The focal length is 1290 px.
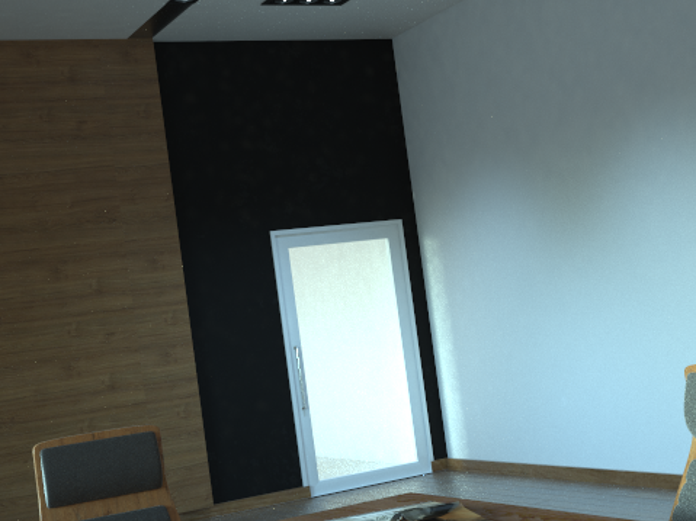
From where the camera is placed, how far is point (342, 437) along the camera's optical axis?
34.5ft

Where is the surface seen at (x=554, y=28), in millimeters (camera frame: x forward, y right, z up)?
(8935, 1440, 1623)

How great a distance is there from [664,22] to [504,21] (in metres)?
1.81

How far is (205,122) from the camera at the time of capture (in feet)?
33.7

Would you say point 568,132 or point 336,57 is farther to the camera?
point 336,57

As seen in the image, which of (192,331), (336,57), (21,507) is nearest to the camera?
(21,507)

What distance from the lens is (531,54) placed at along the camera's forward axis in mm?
9219

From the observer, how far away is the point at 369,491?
1022 centimetres

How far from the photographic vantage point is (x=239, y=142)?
10375mm

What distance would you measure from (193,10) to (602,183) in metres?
3.17

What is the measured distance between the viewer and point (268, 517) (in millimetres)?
9575

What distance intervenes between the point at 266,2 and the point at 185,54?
119 cm

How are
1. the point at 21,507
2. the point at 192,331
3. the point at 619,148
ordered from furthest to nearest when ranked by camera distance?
the point at 192,331 > the point at 21,507 > the point at 619,148

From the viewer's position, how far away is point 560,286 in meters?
9.17

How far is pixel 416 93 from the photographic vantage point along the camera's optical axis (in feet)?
35.4

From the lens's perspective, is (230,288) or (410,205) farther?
(410,205)

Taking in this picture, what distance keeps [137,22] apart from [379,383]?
11.5 feet

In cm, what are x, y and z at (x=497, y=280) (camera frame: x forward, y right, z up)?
(992, 116, -16)

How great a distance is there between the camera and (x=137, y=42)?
9997mm

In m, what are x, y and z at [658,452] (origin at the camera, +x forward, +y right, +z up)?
(8.33, 2.05, -1.26)

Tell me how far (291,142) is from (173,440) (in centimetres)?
258

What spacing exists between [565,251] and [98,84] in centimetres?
371

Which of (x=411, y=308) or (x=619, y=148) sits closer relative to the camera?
(x=619, y=148)
